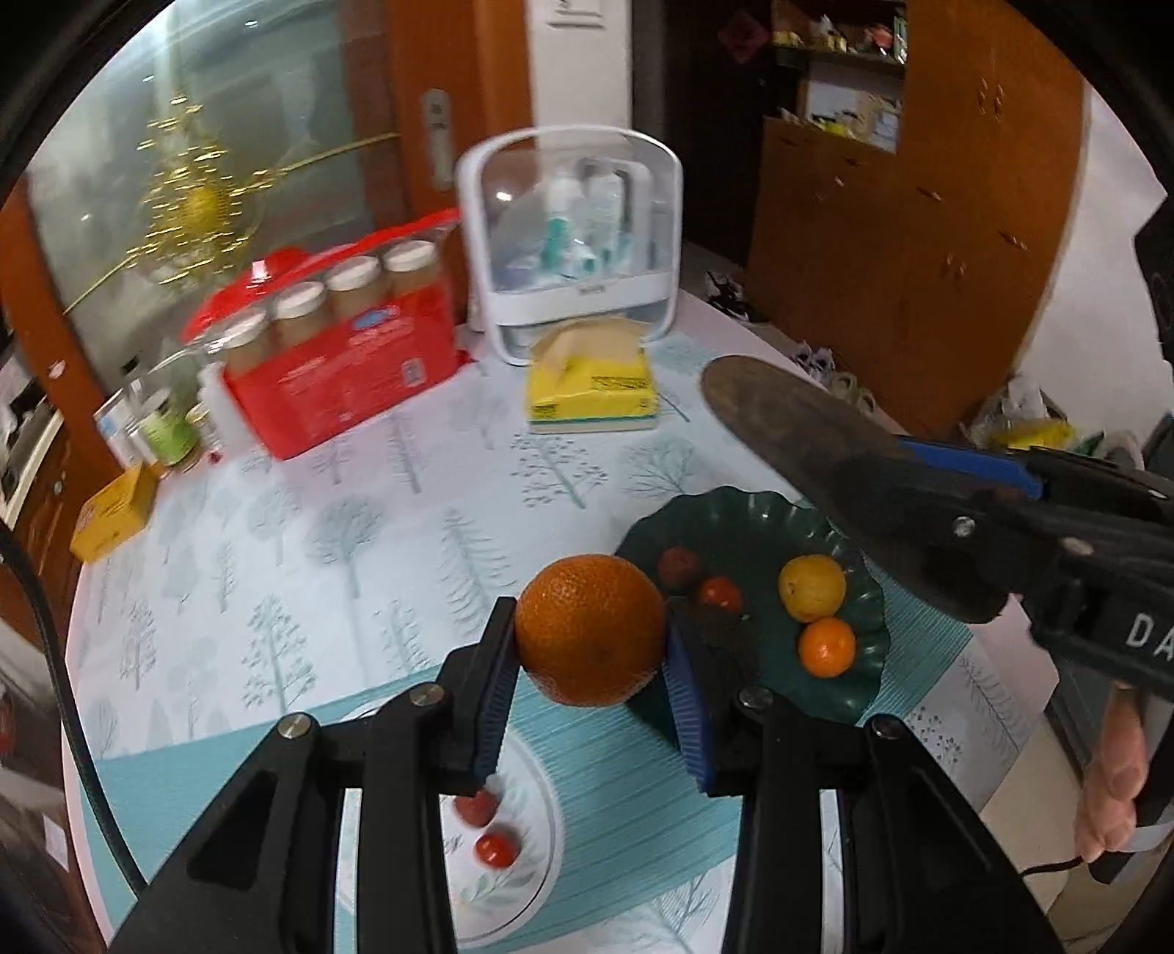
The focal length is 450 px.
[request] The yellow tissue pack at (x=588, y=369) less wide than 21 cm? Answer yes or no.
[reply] Yes
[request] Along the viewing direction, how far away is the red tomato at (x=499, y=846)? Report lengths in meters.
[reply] 0.221 m
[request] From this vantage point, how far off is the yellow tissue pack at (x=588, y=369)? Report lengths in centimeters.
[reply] 45.7 cm
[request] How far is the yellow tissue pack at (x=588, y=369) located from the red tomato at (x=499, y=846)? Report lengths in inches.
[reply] 17.0 in
